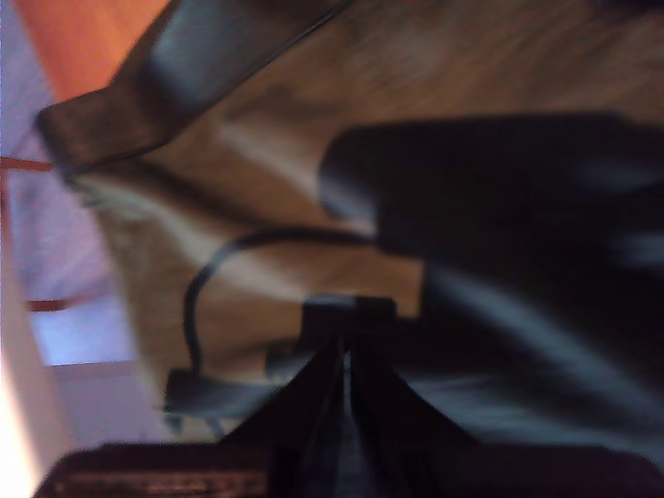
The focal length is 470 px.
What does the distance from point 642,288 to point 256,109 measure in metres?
0.131

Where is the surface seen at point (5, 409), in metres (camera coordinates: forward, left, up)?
(0.199, 0.140, -0.068)

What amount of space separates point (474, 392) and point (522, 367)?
14 mm

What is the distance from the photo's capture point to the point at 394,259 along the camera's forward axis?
142 mm

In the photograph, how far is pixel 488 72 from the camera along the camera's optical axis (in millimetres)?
134

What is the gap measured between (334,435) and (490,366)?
0.154 feet

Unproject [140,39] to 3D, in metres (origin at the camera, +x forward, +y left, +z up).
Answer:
(0.199, 0.083, 0.088)

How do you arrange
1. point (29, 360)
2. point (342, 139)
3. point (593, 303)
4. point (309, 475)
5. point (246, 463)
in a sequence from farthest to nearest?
point (29, 360) > point (342, 139) > point (593, 303) > point (309, 475) > point (246, 463)

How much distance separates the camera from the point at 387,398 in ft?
0.306

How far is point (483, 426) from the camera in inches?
5.00

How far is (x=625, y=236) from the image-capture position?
0.117 metres

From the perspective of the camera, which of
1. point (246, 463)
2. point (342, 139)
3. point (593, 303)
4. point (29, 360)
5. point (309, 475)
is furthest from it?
point (29, 360)

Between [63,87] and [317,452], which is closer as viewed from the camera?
[317,452]

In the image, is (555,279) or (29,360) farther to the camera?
(29,360)

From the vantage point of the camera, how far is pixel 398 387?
9.8 cm

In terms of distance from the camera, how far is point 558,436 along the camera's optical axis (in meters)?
0.119

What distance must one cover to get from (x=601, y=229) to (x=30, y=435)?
224mm

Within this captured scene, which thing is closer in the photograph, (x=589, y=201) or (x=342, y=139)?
(x=589, y=201)

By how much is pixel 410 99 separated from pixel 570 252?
0.064 meters

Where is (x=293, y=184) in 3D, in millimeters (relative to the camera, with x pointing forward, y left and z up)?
(160, 15, 22)

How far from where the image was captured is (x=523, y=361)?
0.125 metres

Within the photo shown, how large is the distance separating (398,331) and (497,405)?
33mm

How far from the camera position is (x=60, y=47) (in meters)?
0.223
